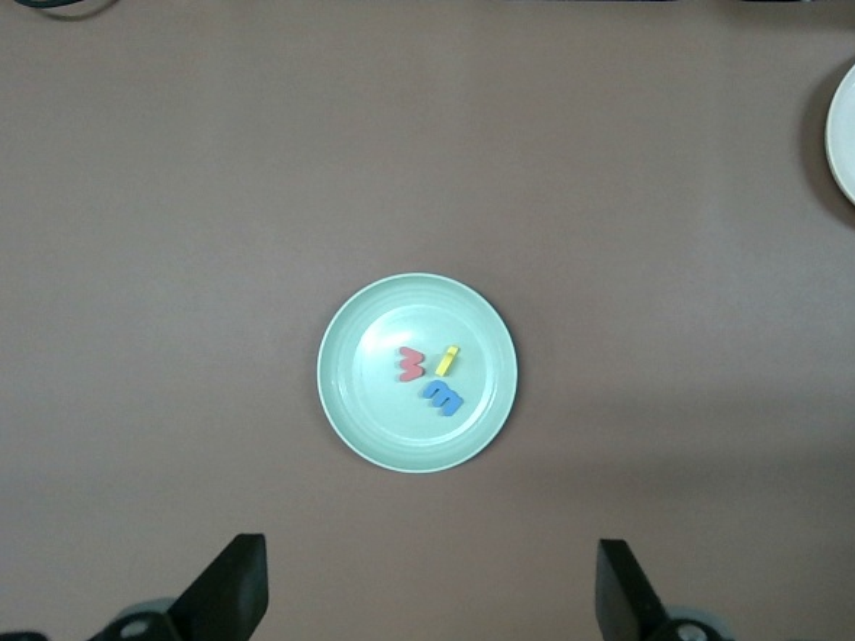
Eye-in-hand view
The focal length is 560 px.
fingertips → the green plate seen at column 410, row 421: 41.8 centimeters
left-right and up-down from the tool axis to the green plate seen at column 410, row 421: 5.0 centimeters to the left, 4.3 centimeters down
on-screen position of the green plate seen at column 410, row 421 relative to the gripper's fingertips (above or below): above
